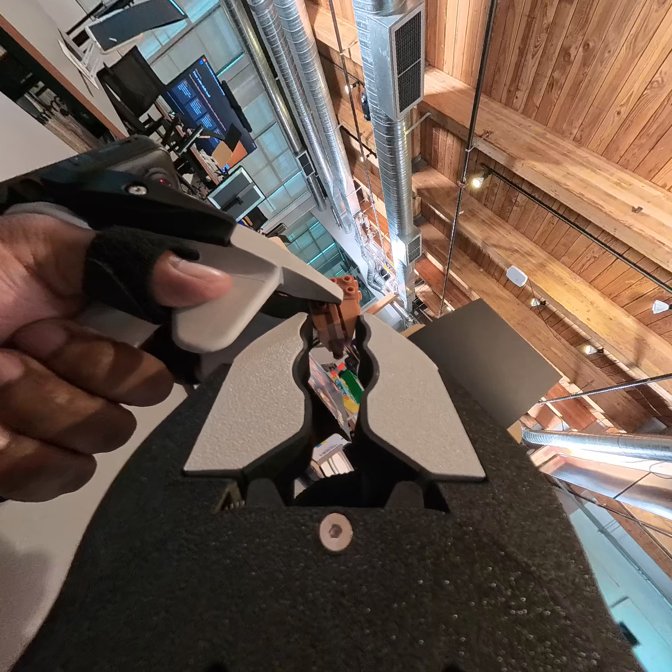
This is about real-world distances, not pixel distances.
line length the point at 344,121 to the point at 0,426: 6.13 m
line length the point at 495,25 to the point at 579,257: 2.25 m
line length the point at 621,386 to the point at 349,71: 5.27 m
